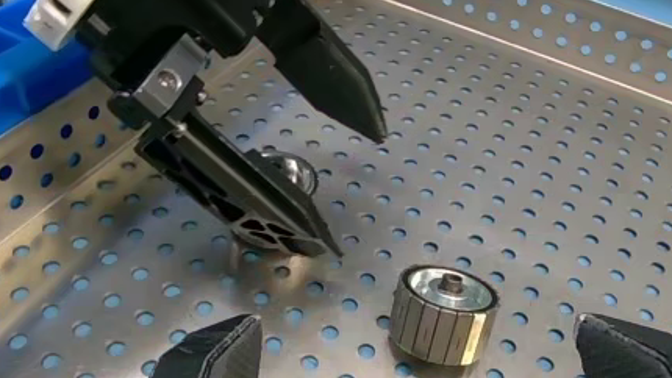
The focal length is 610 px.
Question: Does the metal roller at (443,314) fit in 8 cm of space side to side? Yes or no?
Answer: Yes.

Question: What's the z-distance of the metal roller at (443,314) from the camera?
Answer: Approx. 8.2 in.

